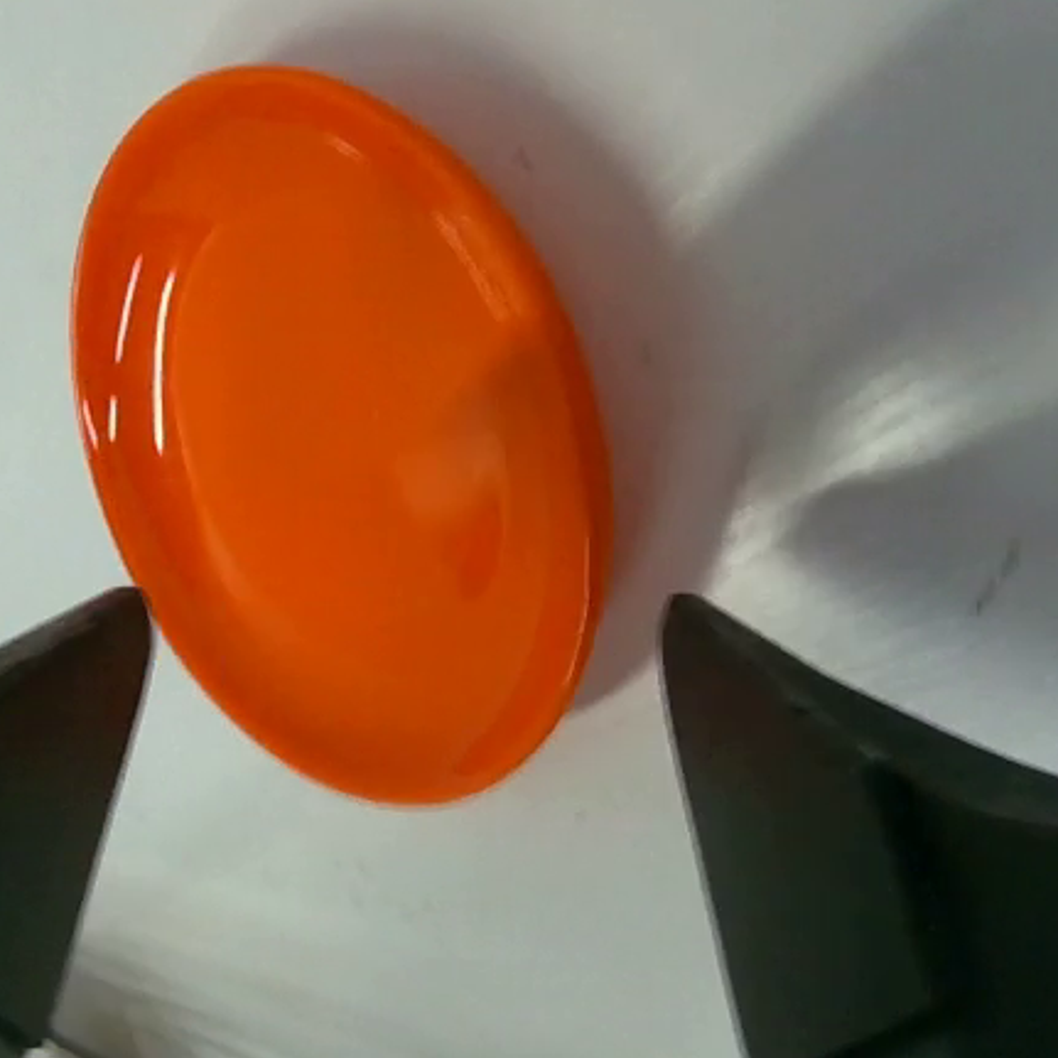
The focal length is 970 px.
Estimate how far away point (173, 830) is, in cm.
32.0
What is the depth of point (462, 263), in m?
0.171
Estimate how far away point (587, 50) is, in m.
0.155
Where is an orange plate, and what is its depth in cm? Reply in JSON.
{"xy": [344, 425], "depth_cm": 20.7}
